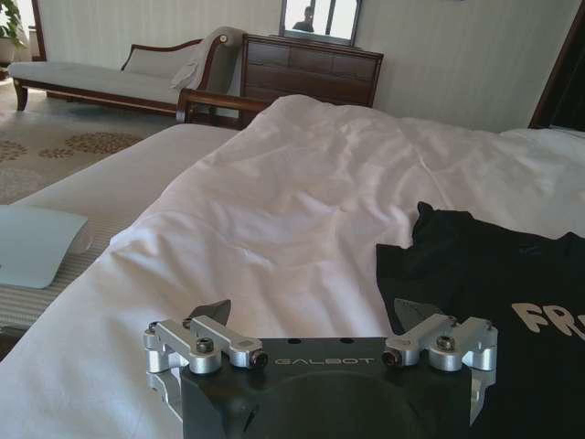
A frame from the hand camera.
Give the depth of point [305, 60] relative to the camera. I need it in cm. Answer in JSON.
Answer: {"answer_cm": 293.3}
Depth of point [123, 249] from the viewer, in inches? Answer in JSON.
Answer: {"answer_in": 14.4}
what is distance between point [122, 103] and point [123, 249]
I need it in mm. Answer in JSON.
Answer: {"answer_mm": 3046}
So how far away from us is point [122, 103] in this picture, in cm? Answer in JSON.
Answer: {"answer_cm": 295.8}
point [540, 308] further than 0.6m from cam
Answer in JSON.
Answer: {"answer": false}
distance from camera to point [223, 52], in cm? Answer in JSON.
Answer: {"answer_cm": 284.5}
